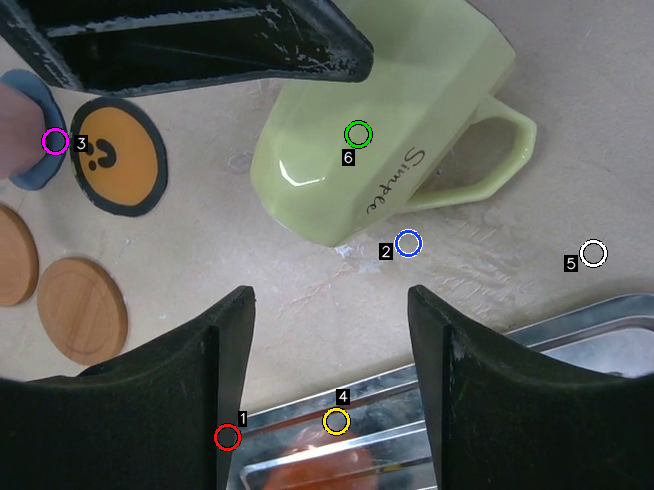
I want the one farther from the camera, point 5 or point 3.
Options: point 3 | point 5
point 3
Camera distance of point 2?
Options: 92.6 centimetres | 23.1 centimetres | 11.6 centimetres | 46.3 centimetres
23.1 centimetres
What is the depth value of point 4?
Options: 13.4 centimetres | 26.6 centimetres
26.6 centimetres
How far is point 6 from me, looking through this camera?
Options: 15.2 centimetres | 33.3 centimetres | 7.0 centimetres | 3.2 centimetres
15.2 centimetres
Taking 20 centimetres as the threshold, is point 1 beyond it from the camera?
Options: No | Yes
No
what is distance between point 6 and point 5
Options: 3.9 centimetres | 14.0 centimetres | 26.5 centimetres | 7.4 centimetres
14.0 centimetres
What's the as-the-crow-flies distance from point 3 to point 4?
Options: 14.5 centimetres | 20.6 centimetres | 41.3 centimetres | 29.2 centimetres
29.2 centimetres
